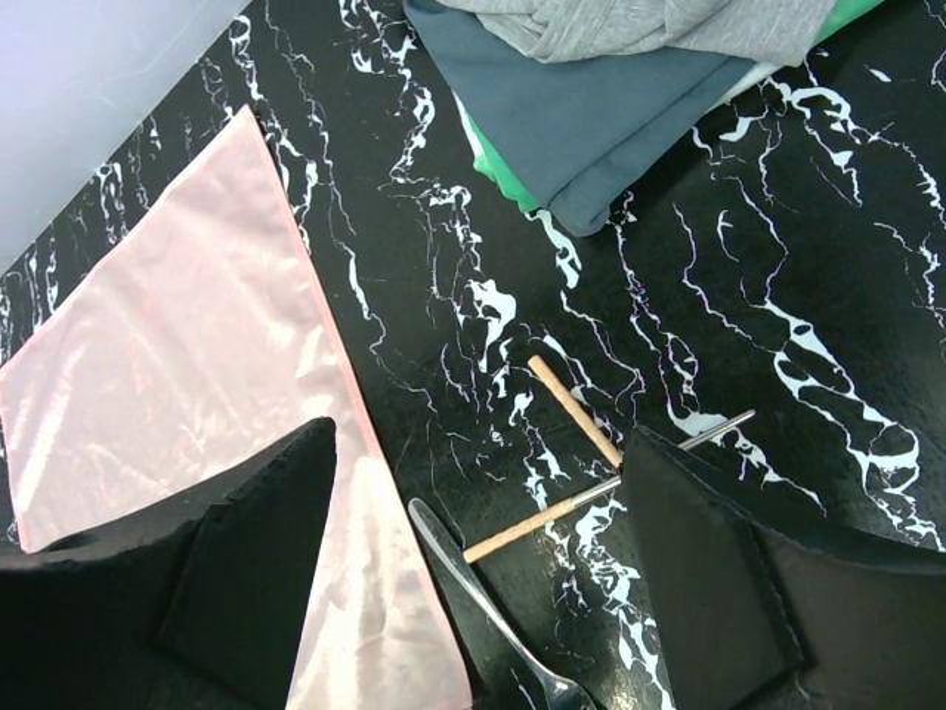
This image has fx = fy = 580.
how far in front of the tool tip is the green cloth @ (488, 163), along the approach 22.1 cm.
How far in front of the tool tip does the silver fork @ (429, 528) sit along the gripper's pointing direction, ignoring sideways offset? 7.3 cm.
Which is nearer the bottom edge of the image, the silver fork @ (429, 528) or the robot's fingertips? The silver fork @ (429, 528).
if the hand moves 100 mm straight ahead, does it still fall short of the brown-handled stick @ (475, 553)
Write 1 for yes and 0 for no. 0
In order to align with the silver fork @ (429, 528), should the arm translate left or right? Left.
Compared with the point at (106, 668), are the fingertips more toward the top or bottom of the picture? Top.
